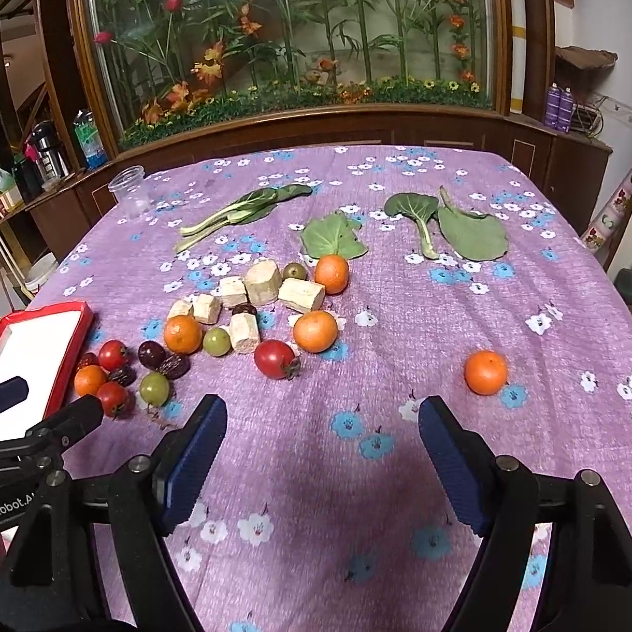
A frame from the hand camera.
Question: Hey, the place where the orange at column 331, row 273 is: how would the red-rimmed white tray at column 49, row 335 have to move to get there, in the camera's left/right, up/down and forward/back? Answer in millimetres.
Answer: Right by 365 mm, up by 65 mm and back by 15 mm.

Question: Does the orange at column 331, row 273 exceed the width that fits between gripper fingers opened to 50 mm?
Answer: Nope.

